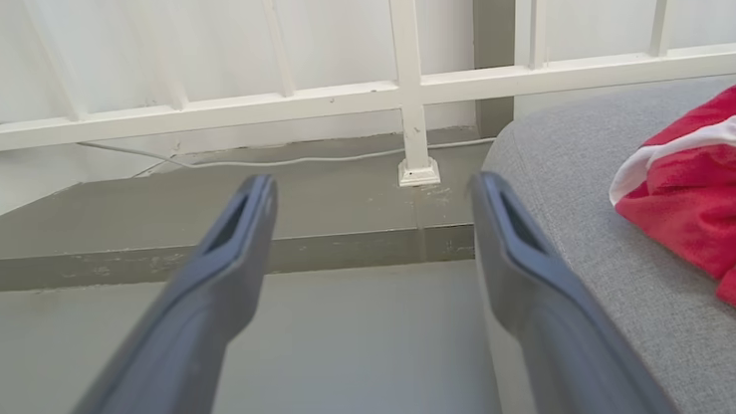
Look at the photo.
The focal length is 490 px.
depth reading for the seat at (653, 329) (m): 0.278
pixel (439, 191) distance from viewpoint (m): 0.839
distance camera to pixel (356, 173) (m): 0.923
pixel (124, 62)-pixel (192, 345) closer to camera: pixel (192, 345)
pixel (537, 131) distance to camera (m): 0.470
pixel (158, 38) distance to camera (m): 0.742
